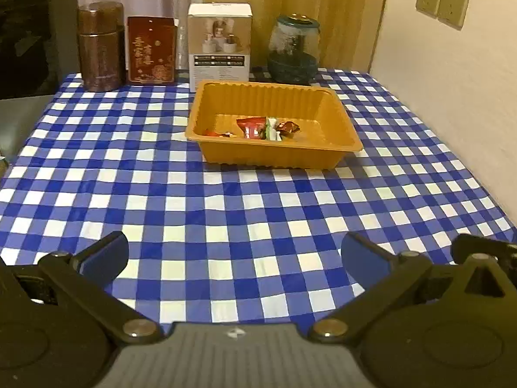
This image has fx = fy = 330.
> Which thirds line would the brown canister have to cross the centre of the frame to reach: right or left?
right
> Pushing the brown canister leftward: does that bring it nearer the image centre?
no
